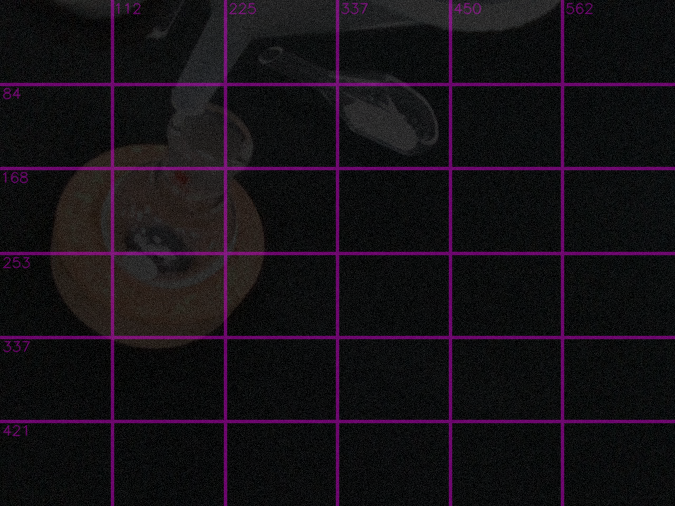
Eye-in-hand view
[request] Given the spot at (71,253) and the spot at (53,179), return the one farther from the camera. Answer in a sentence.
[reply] That's the spot at (53,179).
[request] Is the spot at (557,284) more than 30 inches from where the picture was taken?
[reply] no
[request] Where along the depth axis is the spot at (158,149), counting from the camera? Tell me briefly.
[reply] Approximately 10.3 inches.
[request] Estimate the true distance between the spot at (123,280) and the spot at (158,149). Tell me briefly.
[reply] Straight line: 2.4 inches.
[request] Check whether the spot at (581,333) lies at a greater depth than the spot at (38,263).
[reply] yes
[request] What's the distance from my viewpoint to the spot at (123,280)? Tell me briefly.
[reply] 9.1 inches.
